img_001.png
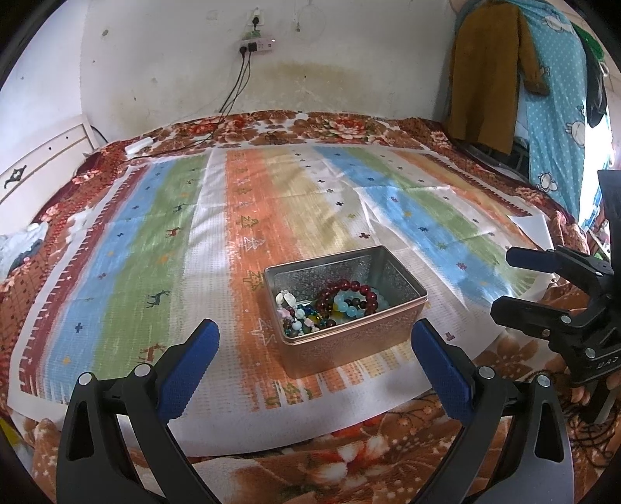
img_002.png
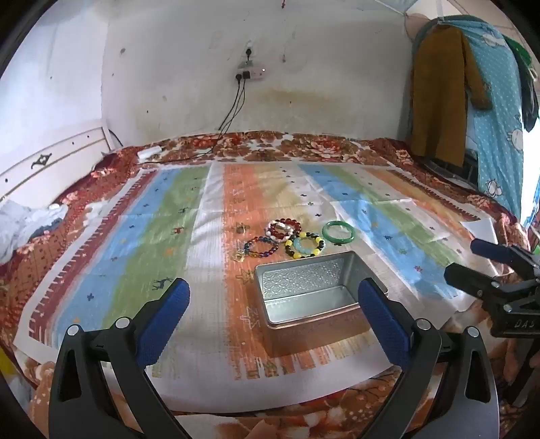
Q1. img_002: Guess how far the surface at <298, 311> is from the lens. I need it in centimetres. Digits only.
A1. 26.3

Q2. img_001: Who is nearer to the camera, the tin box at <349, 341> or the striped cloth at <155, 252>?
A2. tin box

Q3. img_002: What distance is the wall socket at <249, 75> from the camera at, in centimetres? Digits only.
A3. 92.1

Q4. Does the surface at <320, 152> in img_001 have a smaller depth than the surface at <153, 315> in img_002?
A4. No.

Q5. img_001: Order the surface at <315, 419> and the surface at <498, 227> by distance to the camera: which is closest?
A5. surface at <315, 419>

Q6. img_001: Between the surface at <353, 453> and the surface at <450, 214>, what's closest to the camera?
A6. surface at <353, 453>

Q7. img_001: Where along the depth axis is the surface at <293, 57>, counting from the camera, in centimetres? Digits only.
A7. 85.8

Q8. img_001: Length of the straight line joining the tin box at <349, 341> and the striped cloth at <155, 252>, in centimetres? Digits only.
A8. 33.3

